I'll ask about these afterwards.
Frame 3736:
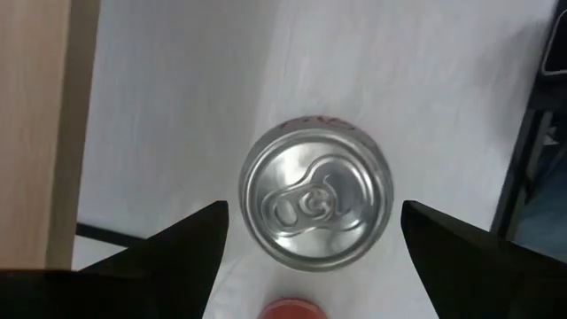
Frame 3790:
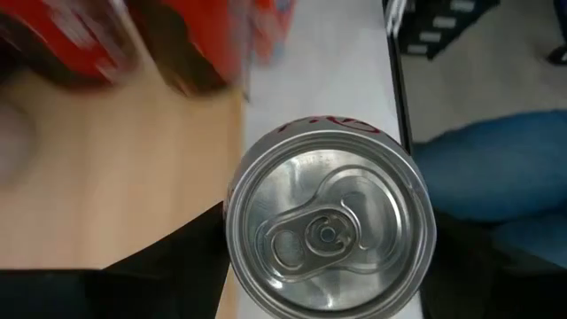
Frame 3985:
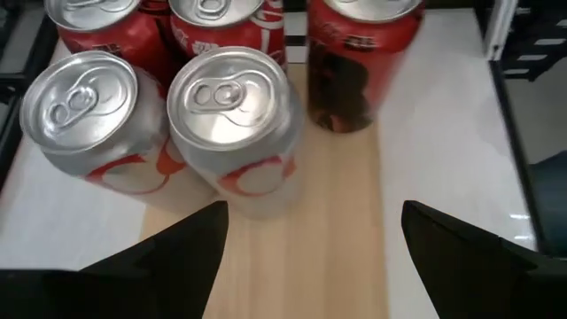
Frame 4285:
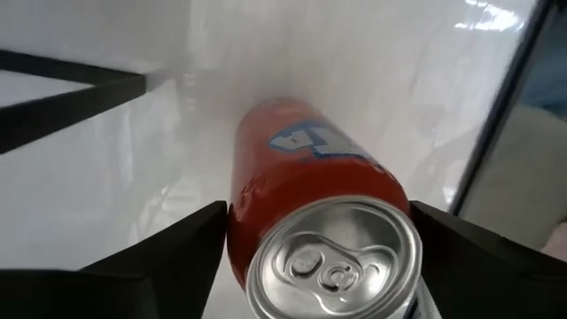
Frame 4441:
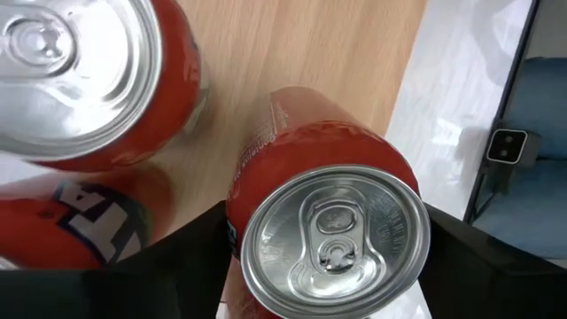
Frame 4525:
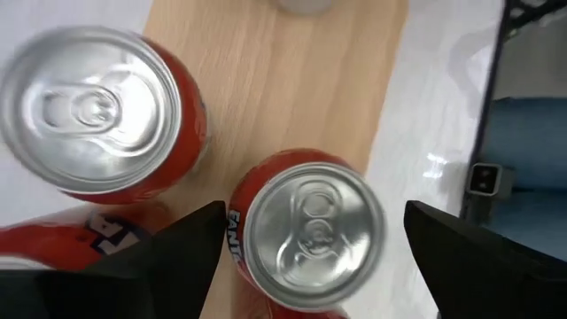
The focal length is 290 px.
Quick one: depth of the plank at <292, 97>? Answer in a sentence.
From where the picture was taken, the plank at <292, 97> is about 22.7 centimeters away.
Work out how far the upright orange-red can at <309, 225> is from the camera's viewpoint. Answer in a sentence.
Along the camera's viewing axis, the upright orange-red can at <309, 225> is 10.6 centimeters out.
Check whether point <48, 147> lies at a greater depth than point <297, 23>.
No
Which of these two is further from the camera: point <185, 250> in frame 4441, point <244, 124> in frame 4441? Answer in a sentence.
Of the two, point <185, 250> in frame 4441 and point <244, 124> in frame 4441, the farther is point <244, 124> in frame 4441.
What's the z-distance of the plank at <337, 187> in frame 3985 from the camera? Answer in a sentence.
The plank at <337, 187> in frame 3985 is at a depth of 23.6 centimeters.
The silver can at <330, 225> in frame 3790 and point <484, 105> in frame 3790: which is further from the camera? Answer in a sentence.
As for the silver can at <330, 225> in frame 3790 and point <484, 105> in frame 3790, the farther away is point <484, 105> in frame 3790.
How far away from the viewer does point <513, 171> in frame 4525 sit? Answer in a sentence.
Point <513, 171> in frame 4525 has a depth from the camera of 39.1 centimeters.
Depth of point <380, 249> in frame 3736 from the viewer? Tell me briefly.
The depth of point <380, 249> in frame 3736 is 23.7 centimeters.
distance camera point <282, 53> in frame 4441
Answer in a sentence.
The range from the camera to point <282, 53> in frame 4441 is 19.2 centimeters.
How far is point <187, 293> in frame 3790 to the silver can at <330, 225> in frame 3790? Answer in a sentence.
Point <187, 293> in frame 3790 and the silver can at <330, 225> in frame 3790 are 4.0 centimeters apart.
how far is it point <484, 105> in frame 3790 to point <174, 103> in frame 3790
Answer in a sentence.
A straight line from point <484, 105> in frame 3790 to point <174, 103> in frame 3790 would be 176.7 centimeters long.
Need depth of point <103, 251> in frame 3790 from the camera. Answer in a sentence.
The range from the camera to point <103, 251> in frame 3790 is 17.9 centimeters.
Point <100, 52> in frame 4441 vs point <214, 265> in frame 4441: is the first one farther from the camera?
No
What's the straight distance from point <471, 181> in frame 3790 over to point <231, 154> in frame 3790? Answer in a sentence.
Between point <471, 181> in frame 3790 and point <231, 154> in frame 3790, the distance is 49.9 centimeters.
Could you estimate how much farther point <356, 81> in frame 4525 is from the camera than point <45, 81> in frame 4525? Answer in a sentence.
The offset in depth of point <356, 81> in frame 4525 relative to point <45, 81> in frame 4525 is 15.3 centimeters.
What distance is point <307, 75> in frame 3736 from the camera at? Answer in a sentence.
Point <307, 75> in frame 3736 lies at roughly 22.2 centimeters from the camera.
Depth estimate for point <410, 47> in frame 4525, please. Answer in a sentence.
Relative to the camera, point <410, 47> in frame 4525 sits at a depth of 41.3 centimeters.
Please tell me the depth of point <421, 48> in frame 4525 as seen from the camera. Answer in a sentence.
The estimated depth of point <421, 48> in frame 4525 from the camera is 41.7 centimeters.
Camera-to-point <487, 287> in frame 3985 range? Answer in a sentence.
Point <487, 287> in frame 3985 has a depth from the camera of 6.5 centimeters.
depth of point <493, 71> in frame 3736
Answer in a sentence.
Point <493, 71> in frame 3736 lies at roughly 21.1 centimeters from the camera.
